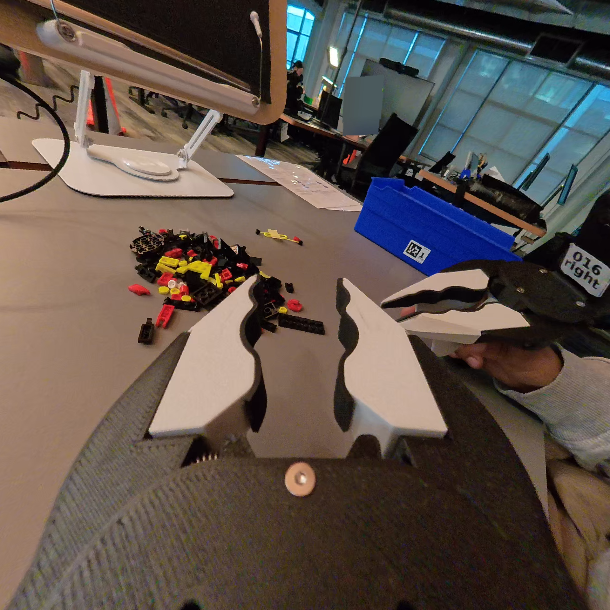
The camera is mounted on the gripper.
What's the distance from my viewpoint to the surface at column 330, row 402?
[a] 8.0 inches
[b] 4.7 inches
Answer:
a
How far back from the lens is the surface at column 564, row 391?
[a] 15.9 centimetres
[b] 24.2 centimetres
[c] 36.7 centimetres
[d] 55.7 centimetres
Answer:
b
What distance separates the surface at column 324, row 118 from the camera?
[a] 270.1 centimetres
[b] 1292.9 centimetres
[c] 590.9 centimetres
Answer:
a
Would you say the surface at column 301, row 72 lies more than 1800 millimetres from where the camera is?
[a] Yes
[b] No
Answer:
a
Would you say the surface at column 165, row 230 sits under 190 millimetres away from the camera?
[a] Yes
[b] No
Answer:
b
